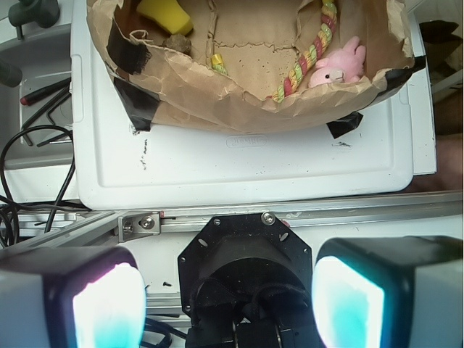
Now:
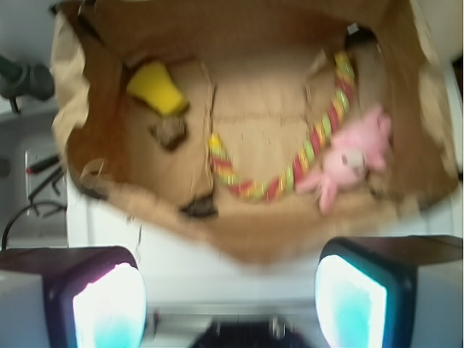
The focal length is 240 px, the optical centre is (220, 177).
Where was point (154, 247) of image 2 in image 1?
[159, 156]
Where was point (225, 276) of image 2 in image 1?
[223, 181]
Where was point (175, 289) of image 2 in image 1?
[178, 193]
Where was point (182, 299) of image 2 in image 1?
[184, 201]
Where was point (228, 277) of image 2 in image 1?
[225, 181]
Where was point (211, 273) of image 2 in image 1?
[210, 178]
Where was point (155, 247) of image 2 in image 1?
[160, 156]
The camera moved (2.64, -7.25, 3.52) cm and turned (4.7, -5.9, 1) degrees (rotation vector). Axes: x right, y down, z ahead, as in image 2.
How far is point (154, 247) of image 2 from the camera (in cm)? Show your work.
In image 1: (159, 156)
Lens distortion: small
Corrected for the turn = (159, 156) rotated by (-4.7, 5.9, -1) degrees = (185, 177)
Parallax in y = 177 - 247 = -70 px
Pixels from centre = 177 - 177 = 0 px
Depth = (focal length * move down - pixels from centre * move ahead) / parallax = (240 * (-7.25) - 0 * 3.52) / (-70) = (-1740 - 0) / (-70) = -1740 / (-70) = 24.9 cm
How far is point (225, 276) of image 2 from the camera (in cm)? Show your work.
In image 1: (223, 181)
Lens distortion: small
Corrected for the turn = (223, 181) rotated by (-4.7, 5.9, -1) degrees = (248, 201)
Parallax in y = 201 - 276 = -75 px
Pixels from centre = 201 - 177 = 24 px
Depth = (focal length * move down - pixels from centre * move ahead) / parallax = (240 * (-7.25) - 24 * 3.52) / (-75) = (-1740 - 84.48) / (-75) = -1824.48 / (-75) = 24.3 cm
